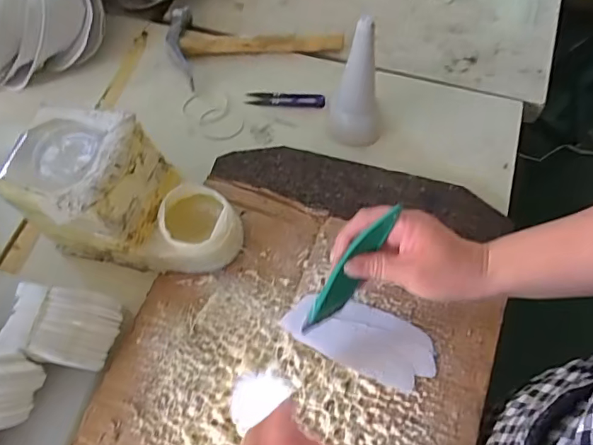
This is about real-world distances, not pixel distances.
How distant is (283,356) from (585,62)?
1.64 m

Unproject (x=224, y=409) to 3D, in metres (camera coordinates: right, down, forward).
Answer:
(-0.066, 0.172, 0.434)

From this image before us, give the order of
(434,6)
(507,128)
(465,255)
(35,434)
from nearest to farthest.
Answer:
(465,255)
(35,434)
(507,128)
(434,6)

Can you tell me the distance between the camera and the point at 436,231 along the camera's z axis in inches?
15.53

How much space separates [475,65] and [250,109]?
12.30 inches

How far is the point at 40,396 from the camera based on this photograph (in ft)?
1.43

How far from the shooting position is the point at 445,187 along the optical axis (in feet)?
1.85

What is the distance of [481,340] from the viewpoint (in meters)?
0.47

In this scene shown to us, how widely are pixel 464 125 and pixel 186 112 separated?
35.4cm

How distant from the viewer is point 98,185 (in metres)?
0.43

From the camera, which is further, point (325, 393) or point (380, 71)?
point (380, 71)

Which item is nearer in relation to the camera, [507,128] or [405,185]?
[405,185]

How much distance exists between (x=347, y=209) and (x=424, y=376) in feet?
0.65

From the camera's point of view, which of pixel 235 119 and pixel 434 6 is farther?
pixel 434 6

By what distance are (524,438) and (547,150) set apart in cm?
138.8

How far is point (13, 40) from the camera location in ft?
2.10

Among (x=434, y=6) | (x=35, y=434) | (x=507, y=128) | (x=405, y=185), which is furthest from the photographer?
(x=434, y=6)

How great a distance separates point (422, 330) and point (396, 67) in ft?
1.24

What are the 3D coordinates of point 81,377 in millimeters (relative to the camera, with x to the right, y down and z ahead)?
(-202, 146, 447)

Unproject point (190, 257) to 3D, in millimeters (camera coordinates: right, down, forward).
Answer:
(-105, 36, 479)

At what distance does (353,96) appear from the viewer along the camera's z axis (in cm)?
56.4

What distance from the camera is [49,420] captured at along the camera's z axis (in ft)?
1.41

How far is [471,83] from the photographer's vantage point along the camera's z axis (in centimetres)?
67.2
